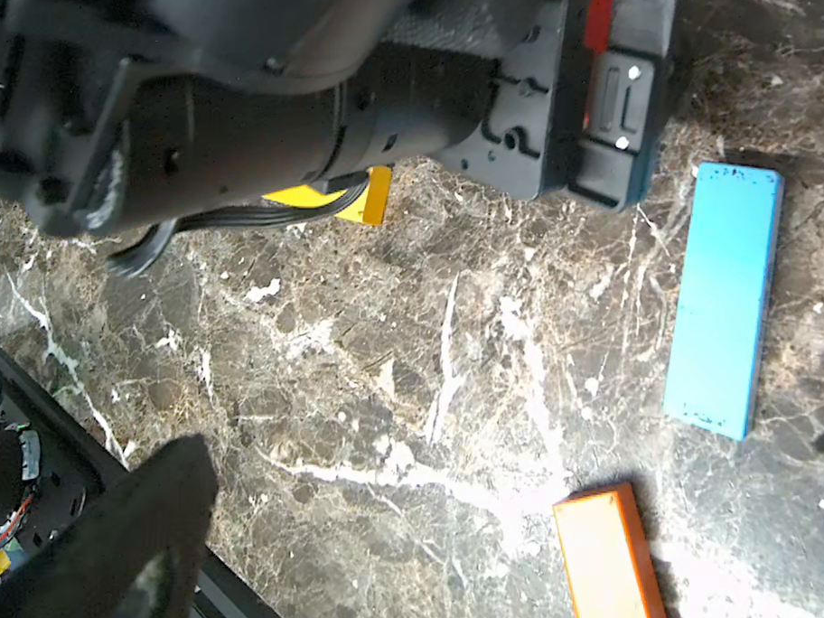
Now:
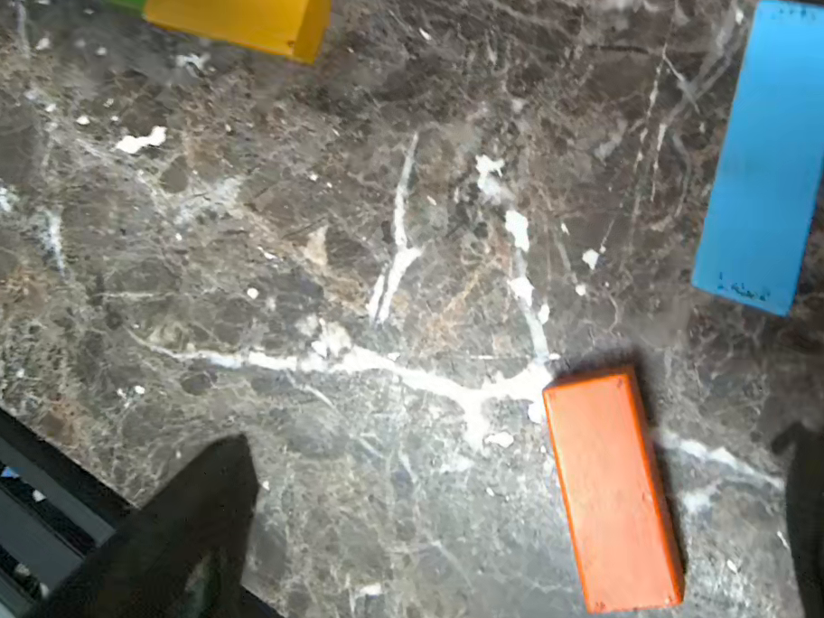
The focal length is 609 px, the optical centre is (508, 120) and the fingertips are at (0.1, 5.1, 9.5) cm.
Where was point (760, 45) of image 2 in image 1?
[702, 200]
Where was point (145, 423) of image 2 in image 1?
[268, 527]
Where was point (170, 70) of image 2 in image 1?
[282, 234]
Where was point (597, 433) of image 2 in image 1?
[598, 544]
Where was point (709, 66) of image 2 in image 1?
[675, 215]
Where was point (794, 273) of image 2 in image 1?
[745, 402]
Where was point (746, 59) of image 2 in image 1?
[693, 212]
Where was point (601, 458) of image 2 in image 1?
[602, 567]
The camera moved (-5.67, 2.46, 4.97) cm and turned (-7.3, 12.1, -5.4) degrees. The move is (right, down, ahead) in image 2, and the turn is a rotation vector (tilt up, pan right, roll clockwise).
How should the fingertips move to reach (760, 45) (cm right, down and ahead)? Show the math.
Same point in image 1: (702, 200)
Lens distortion: small
With the camera's turn undone = (702, 200) rotated by (7.3, -12.1, 5.4) degrees = (562, 131)
Parallax in x = 562 - 760 = -198 px
Pixels from centre = 562 - 508 = 54 px
Depth = (focal length · move right - pixels from centre · move ahead) / parallax = (609 · (-5.67) - 54 · 4.97) / (-198) = (-3453.03 - 268.38) / (-198) = -3721.41 / (-198) = 18.8 cm
Right of the camera = (x - centre x) · depth / focal length = (760 - 508) · 18.8 / 609 = 7.8 cm
Down from the camera = (y - centre y) · depth / focal length = (45 - 120) · 18.8 / 609 = -2.3 cm
From the fingertips = (right, down, depth) - fingertips = (7.8, -2.3, 18.8) - (0.1, 5.1, 9.5) = (7.7, -7.4, 9.3) cm
Would closing now pinch that exact spot? no
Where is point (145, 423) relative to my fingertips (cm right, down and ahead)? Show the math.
Same point in image 1: (268, 527)
Lens distortion: small
With the camera's turn undone = (268, 527) rotated by (7.3, -12.1, 5.4) degrees = (92, 432)
Parallax in x = 92 - 145 = -53 px
Pixels from centre = 92 - 508 = -416 px
Depth = (focal length · move right - pixels from centre · move ahead) / parallax = (609 · (-5.67) - (-416) · 4.97) / (-53) = (-3453.03 - (-2067.52)) / (-53) = -1385.51 / (-53) = 26.1 cm
Right of the camera ≈ -15.6 cm
Down from the camera ≈ 12.1 cm
From the fingertips = (right, down, depth) - fingertips = (-15.6, 12.1, 26.1) - (0.1, 5.1, 9.5) = (-15.7, 7.0, 16.6) cm
Would closing now pinch that exact spot? no
